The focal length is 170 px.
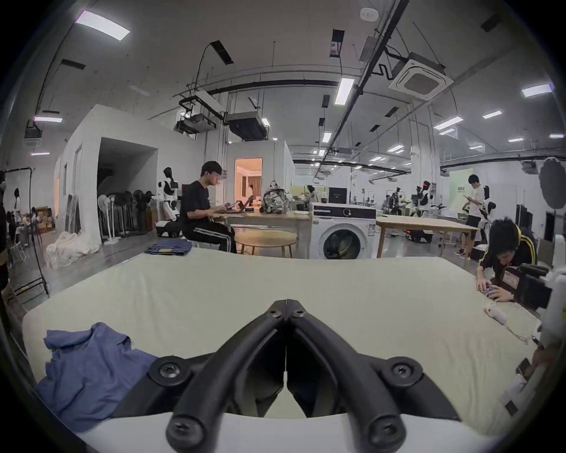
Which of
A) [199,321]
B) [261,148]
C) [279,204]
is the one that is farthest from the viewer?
[261,148]

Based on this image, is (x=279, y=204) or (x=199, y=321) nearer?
(x=199, y=321)

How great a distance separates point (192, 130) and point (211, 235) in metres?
5.45

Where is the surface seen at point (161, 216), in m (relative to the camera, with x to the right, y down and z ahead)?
(-3.517, -0.302, 4.055)

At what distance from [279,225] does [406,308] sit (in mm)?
1287

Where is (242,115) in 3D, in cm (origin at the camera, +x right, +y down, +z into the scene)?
(-127.6, -351.5, 444.8)

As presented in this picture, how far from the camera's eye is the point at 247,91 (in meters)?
5.12

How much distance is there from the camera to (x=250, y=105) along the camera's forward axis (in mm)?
6282

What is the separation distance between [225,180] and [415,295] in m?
6.87

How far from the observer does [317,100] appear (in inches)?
228.13

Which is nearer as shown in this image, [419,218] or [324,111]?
[419,218]

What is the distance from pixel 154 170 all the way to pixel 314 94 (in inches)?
253.75

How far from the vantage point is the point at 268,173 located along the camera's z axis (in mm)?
6204

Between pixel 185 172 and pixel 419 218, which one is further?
pixel 185 172

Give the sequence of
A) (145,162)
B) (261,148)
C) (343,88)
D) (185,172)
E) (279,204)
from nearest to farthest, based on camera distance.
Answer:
1. (279,204)
2. (343,88)
3. (145,162)
4. (185,172)
5. (261,148)

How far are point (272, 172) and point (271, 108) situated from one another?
3472 millimetres

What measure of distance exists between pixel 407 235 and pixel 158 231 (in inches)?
241.17

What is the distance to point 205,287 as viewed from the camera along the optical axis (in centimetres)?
56.7

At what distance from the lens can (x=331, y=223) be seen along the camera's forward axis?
1399 millimetres

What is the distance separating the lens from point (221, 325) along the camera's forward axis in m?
0.39

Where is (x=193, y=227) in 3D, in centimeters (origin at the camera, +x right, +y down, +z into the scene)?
(-90.3, 0.8, 153.3)

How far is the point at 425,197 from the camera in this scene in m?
3.12

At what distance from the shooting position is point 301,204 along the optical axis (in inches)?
248.61
